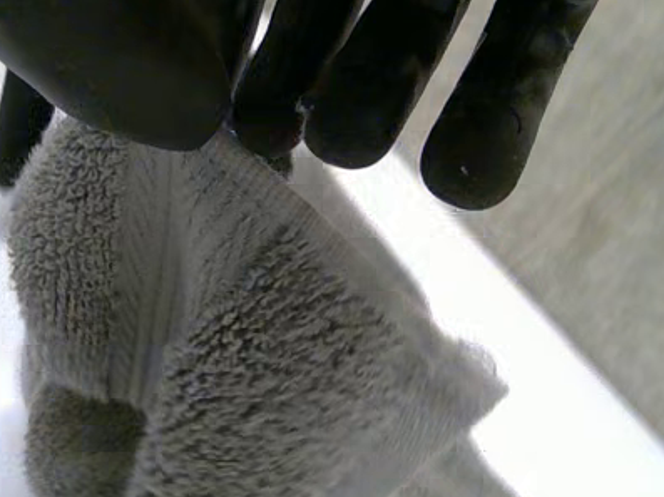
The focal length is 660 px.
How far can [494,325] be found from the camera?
673 millimetres

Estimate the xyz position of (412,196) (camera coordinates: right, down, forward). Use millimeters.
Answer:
(93, -62, 792)

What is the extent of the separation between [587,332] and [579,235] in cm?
10.4

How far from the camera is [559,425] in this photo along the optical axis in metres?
0.608

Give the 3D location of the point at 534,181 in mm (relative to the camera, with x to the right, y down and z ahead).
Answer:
(227, -77, 769)

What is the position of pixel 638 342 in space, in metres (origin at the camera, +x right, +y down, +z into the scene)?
(0.310, 0.094, 0.713)

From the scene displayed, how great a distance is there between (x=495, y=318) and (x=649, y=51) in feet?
1.038

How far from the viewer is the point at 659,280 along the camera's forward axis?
2.293 ft

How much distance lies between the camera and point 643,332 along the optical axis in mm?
709

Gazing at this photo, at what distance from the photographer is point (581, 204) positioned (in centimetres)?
74.0

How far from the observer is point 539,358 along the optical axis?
676 mm

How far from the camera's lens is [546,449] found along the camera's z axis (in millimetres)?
569

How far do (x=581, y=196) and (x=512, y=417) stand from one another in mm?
285

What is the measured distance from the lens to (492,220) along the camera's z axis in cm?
79.9

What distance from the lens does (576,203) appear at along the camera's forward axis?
2.436 ft
